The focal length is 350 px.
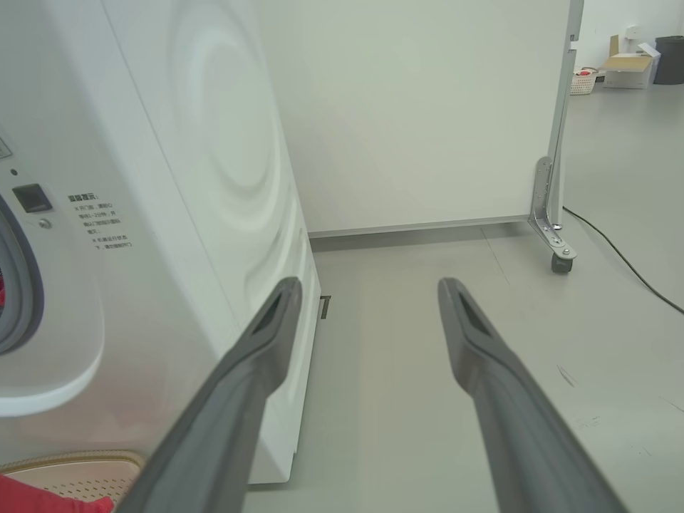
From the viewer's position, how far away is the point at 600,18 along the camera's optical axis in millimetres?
2709

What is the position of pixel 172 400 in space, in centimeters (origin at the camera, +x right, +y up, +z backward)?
(-19.1, -16.2, -38.7)

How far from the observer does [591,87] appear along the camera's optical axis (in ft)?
8.720

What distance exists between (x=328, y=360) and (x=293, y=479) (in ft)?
0.814

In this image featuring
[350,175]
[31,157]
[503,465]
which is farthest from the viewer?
[350,175]

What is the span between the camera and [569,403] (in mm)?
562

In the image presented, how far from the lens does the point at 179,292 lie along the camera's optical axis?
0.303 m

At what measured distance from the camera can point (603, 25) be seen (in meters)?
2.737

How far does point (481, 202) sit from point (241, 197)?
28.10 inches

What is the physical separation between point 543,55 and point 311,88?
522mm

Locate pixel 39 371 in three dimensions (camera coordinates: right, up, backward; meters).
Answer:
(-0.349, -0.132, -0.395)

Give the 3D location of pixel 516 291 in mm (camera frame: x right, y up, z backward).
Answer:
(427, -83, -830)

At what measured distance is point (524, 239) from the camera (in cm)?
101.0

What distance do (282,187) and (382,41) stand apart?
40.8cm

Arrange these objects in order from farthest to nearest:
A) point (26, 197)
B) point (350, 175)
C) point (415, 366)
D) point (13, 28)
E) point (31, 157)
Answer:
point (350, 175) > point (415, 366) > point (26, 197) > point (31, 157) > point (13, 28)

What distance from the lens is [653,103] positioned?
7.060 feet

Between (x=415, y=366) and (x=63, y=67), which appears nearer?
(x=63, y=67)

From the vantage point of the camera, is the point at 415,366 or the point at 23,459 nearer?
the point at 23,459

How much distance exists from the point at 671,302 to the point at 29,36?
106.1 cm

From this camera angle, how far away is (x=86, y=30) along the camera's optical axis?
0.227 metres

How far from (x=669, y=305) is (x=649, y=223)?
1.318 ft

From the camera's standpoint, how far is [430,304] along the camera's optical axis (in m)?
0.835

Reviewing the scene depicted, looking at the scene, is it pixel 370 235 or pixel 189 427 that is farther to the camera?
pixel 370 235
